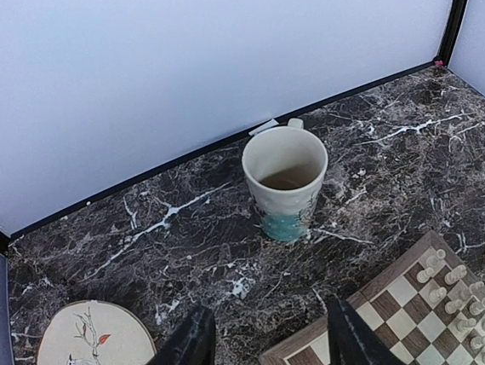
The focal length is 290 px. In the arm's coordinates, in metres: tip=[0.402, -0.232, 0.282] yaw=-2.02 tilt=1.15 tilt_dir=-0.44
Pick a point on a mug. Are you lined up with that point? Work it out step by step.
Mug: at (284, 159)
Spot straight below the gripper: (279, 358)
Error right in the image ≈ 0.014 m
Error up in the image ≈ 0.226 m
Image right, in the arm's axes = (cos(yaw), sin(yaw)) = (cos(-2.02), sin(-2.02)) = (-0.434, -0.901)
Image up, in the arm's axes = (-sin(yaw), cos(yaw)) = (0.901, -0.434)
Move = error right × image right + error up × image up = 0.014 × (-0.434, -0.901) + 0.226 × (0.901, -0.434) = (0.198, -0.111) m
New position = tip + move = (0.402, -0.232) + (0.198, -0.111) = (0.600, -0.343) m
Length of the move = √(0.198² + (-0.111)²) = 0.227 m
Lined up (within 0.02 m)? 0.227 ≥ 0.02, so no
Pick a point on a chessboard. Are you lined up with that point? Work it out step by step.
Chessboard: at (403, 307)
Spot straight below the gripper: (279, 358)
Error right in the image ≈ 0.152 m
Error up in the image ≈ 0.046 m
Image right, in the arm's axes = (cos(yaw), sin(yaw)) = (cos(-2.02), sin(-2.02)) = (-0.434, -0.901)
Image up, in the arm's axes = (-sin(yaw), cos(yaw)) = (0.901, -0.434)
Move = error right × image right + error up × image up = 0.152 × (-0.434, -0.901) + 0.046 × (0.901, -0.434) = (-0.025, -0.157) m
New position = tip + move = (0.402, -0.232) + (-0.025, -0.157) = (0.377, -0.389) m
Length of the move = √((-0.025)² + (-0.157)²) = 0.159 m
Lined up (within 0.02 m)? 0.159 ≥ 0.02, so no
